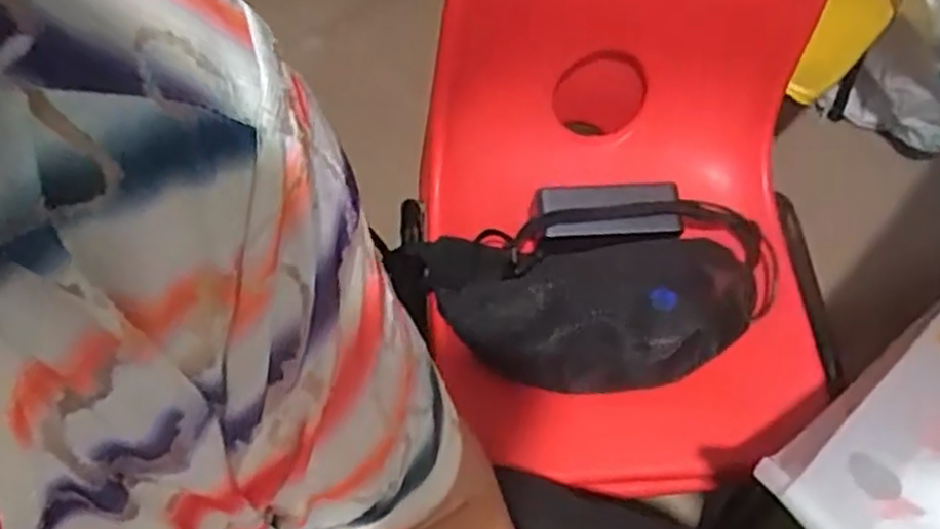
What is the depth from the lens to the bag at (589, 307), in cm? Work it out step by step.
Opposite edges: (370, 236), (761, 236)
True size parallel to the image plane ≈ 32.9 cm
Size in pixels = 761 − 370 = 391 px
Focal length ≈ 790 px
Distance from the camera = focal length × true size ÷ size in pixels = 790 × 32.9 ÷ 391 = 66.5 cm
